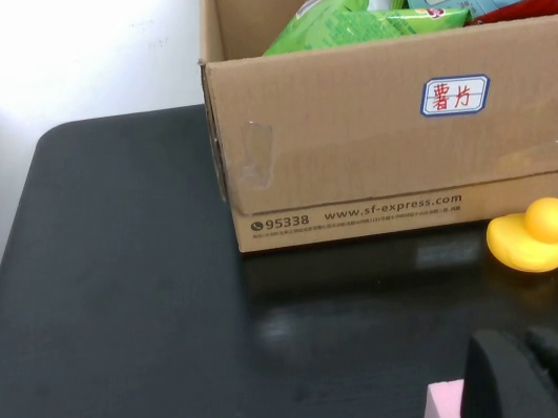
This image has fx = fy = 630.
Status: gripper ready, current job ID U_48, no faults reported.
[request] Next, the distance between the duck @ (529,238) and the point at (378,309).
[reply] approx. 10.8 centimetres
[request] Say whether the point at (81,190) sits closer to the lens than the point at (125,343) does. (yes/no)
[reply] no
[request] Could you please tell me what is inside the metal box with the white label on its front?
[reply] The box is actually cardboard, and it holds colourful packets, including green ones.
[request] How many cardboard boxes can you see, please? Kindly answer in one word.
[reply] One
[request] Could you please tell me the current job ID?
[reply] The current job ID is U_48.
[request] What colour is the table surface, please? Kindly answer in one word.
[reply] Black
